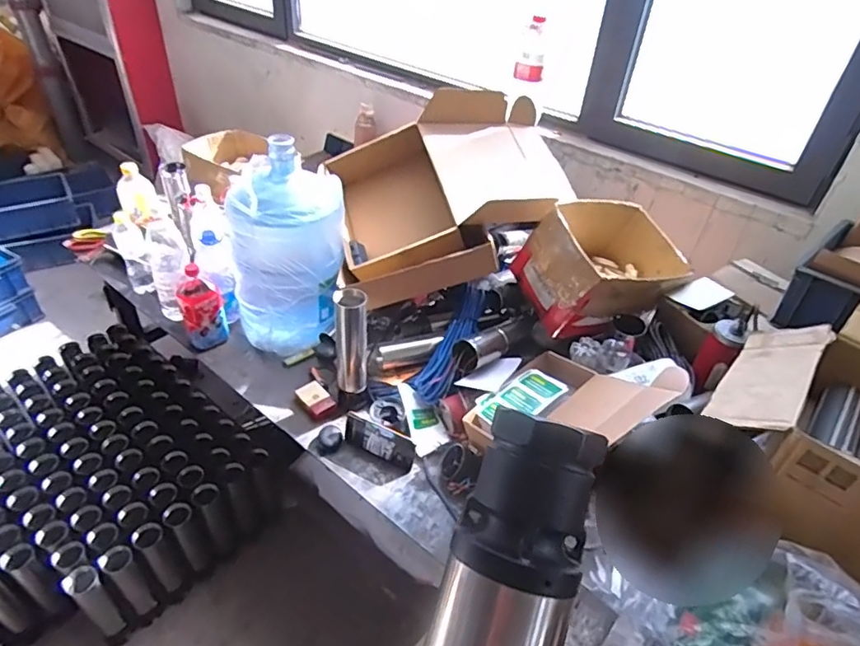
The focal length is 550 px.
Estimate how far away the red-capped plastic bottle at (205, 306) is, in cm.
133.3
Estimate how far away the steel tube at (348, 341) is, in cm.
116.6
